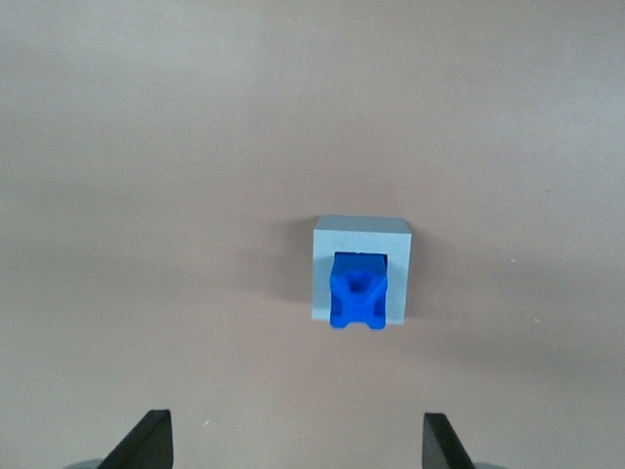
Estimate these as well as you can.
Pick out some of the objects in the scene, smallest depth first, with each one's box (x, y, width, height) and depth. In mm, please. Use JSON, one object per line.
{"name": "blue plastic part", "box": [330, 253, 58, 76], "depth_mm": 362}
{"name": "light blue block", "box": [312, 215, 100, 109], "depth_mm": 392}

